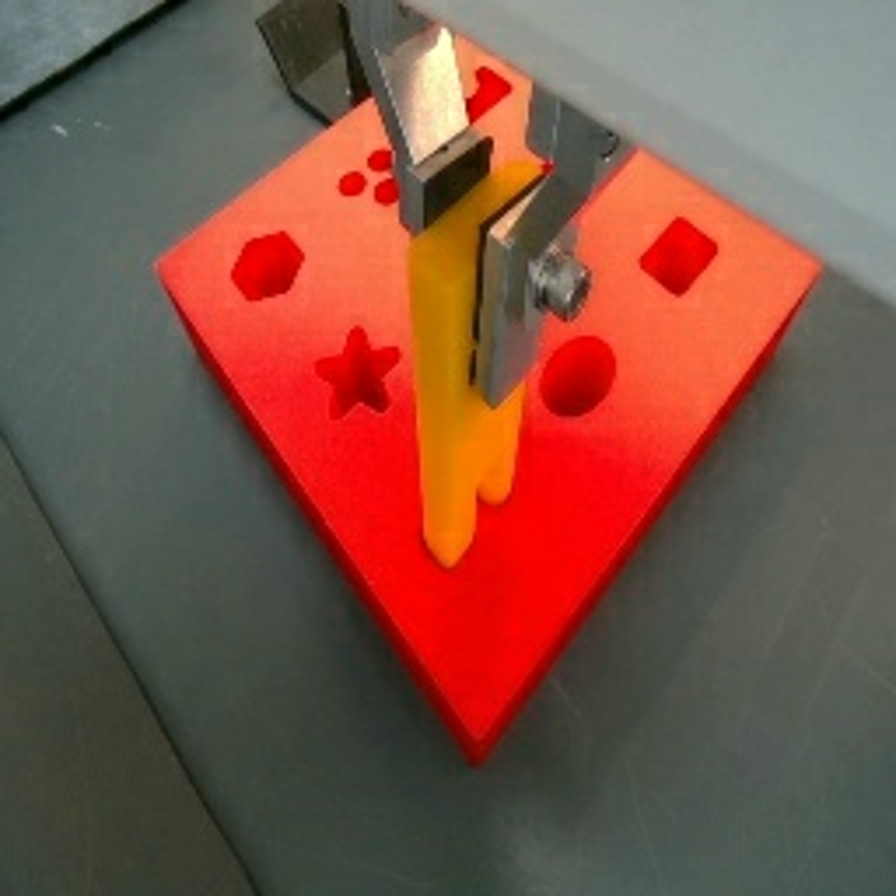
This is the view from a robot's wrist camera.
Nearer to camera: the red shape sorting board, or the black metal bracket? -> the red shape sorting board
